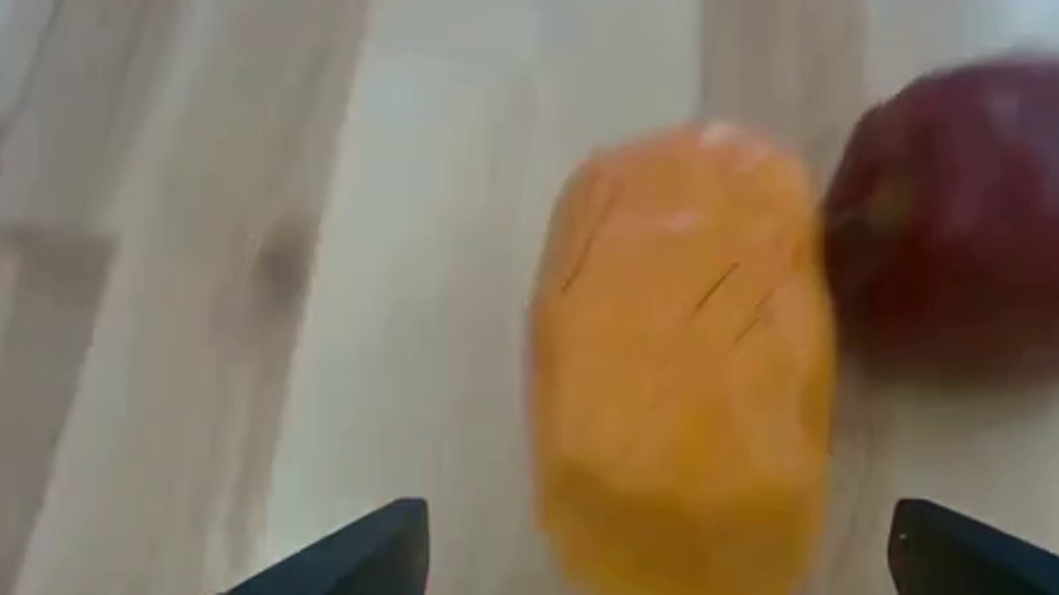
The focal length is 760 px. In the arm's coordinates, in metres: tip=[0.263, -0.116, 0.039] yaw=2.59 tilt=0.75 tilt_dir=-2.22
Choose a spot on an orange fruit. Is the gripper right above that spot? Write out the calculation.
Orange fruit: at (682, 371)
Going straight down, the gripper lands at: (668, 543)
Error right in the picture ≈ 0.002 m
Error up in the picture ≈ 0.025 m
Picture right, in the arm's axes = (cos(yaw), sin(yaw)) = (cos(2.59), sin(2.59)) = (-0.852, 0.524)
Picture up, in the arm's axes = (-sin(yaw), cos(yaw)) = (-0.524, -0.852)
Move = error right * picture right + error up * picture up = 0.002 * (-0.852, 0.524) + 0.025 * (-0.524, -0.852) = (-0.015, -0.020) m
Goal = tip + move = (0.263, -0.116) + (-0.015, -0.020) = (0.248, -0.136) m
Distance to move = sqrt((-0.015)^2 + (-0.020)^2) = 0.025 m
Lined up (within 0.02 m)? 0.025 >= 0.02, so no
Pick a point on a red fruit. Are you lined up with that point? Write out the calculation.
Red fruit: at (1046, 207)
Going straight down, the gripper lands at: (668, 543)
Error right in the picture ≈ 0.064 m
Error up in the picture ≈ 0.055 m
Picture right, in the arm's axes = (cos(yaw), sin(yaw)) = (cos(2.59), sin(2.59)) = (-0.852, 0.524)
Picture up, in the arm's axes = (-sin(yaw), cos(yaw)) = (-0.524, -0.852)
Move = error right * picture right + error up * picture up = 0.064 * (-0.852, 0.524) + 0.055 * (-0.524, -0.852) = (-0.083, -0.013) m
Goal = tip + move = (0.263, -0.116) + (-0.083, -0.013) = (0.180, -0.129) m
Distance to move = sqrt((-0.083)^2 + (-0.013)^2) = 0.084 m
Lined up (within 0.02 m)? 0.084 >= 0.02, so no
